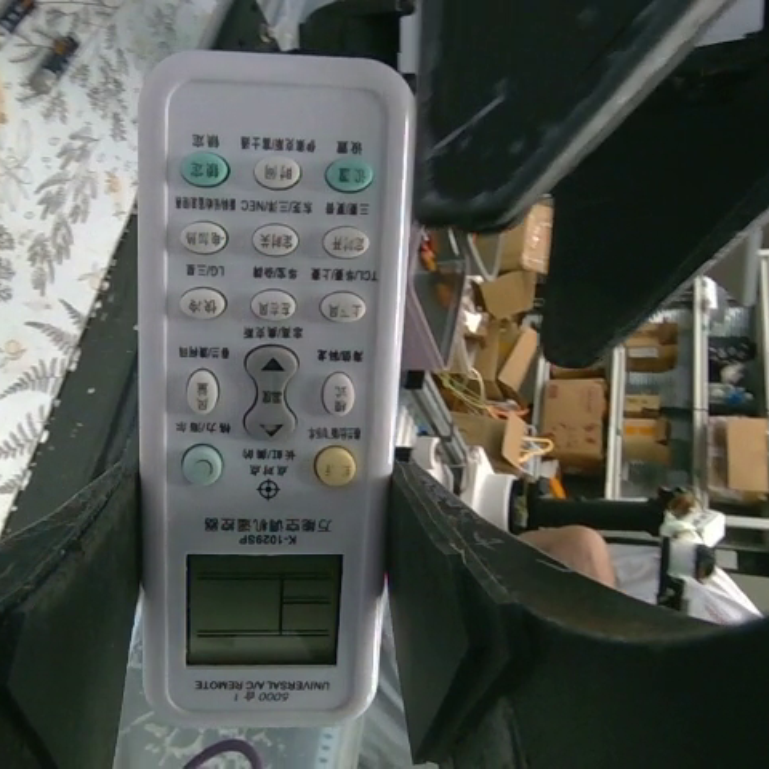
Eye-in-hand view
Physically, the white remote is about 13 centimeters in length.
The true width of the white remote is 5 centimeters.
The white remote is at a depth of 12 centimeters.
